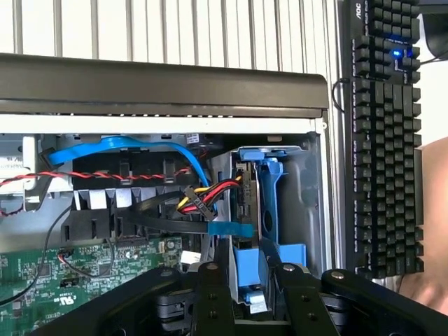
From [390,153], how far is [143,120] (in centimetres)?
38.2

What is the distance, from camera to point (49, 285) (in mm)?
289

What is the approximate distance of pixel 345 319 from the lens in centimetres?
9.9

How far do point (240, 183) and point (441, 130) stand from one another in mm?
617

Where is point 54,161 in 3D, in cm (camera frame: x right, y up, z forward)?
(-11.2, 0.6, 18.1)

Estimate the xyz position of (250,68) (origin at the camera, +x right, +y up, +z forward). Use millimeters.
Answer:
(38, 145, 386)

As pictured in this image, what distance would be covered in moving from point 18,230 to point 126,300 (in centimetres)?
28.2

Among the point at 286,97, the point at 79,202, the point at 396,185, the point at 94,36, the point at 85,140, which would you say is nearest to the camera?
the point at 85,140

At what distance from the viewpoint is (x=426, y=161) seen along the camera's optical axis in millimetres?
531

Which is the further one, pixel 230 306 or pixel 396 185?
pixel 396 185

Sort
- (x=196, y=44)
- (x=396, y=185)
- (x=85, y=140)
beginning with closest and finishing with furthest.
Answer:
(x=85, y=140)
(x=196, y=44)
(x=396, y=185)

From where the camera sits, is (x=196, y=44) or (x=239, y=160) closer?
(x=239, y=160)

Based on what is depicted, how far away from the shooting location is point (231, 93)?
0.621ft

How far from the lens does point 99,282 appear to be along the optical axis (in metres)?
0.302

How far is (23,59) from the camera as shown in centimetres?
15.9

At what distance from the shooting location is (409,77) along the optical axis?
1.390 ft

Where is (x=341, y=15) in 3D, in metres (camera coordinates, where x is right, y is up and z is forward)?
(0.183, 0.242, 0.425)

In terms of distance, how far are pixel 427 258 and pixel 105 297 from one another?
0.511 meters

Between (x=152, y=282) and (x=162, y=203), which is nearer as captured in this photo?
(x=152, y=282)

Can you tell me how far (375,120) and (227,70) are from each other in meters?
0.295

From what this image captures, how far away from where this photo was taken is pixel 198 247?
0.279 meters

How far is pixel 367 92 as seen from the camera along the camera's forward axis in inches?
15.69

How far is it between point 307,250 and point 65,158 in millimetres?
197
